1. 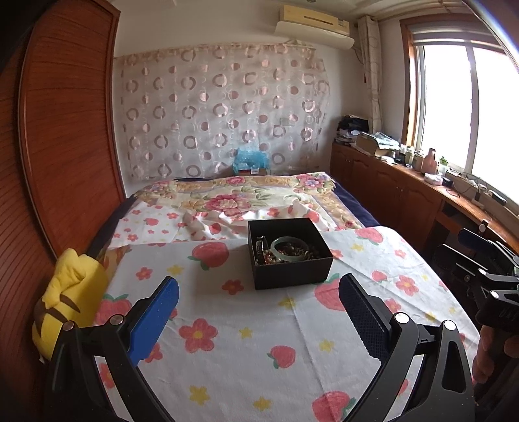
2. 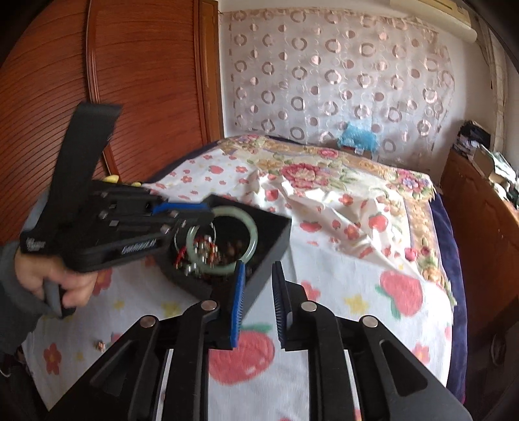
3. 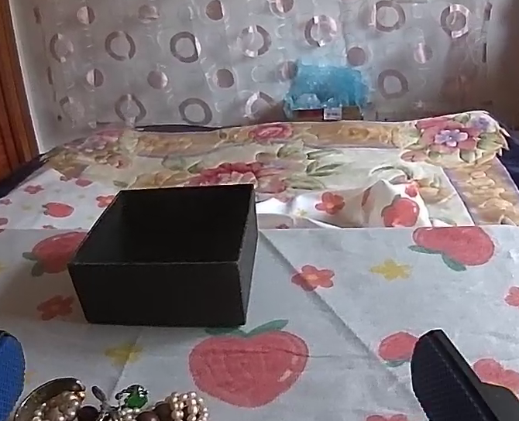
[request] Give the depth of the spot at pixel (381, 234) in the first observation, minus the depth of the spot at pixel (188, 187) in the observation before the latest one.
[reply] -36.5 cm
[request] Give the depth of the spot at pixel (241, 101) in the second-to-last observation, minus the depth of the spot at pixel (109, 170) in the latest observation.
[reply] 59.7 cm
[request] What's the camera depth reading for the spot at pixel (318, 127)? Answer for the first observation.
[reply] 199.7 cm
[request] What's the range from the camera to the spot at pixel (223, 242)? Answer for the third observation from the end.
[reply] 42.0 cm
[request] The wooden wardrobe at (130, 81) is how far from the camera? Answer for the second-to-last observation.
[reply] 62.2 cm
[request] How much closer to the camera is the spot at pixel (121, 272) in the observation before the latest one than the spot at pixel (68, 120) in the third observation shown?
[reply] 207.0 cm
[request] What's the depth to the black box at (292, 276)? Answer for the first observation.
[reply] 30.3 cm
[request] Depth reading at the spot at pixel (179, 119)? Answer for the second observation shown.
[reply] 100.7 cm
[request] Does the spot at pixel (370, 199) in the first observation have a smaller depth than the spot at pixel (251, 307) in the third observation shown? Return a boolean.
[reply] false
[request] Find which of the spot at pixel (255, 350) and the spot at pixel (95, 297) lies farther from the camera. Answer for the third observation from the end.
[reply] the spot at pixel (95, 297)
